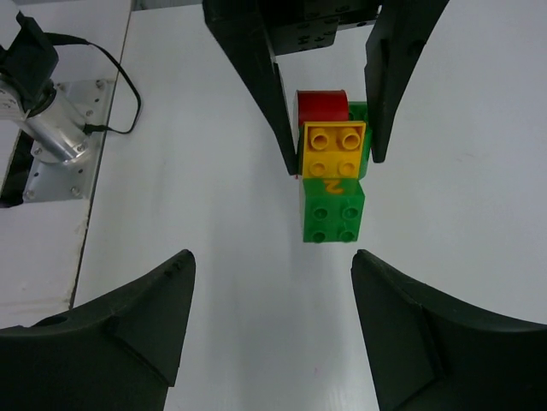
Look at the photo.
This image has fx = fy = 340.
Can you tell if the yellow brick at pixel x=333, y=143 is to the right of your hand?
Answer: yes
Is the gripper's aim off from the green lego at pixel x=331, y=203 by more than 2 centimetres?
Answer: yes
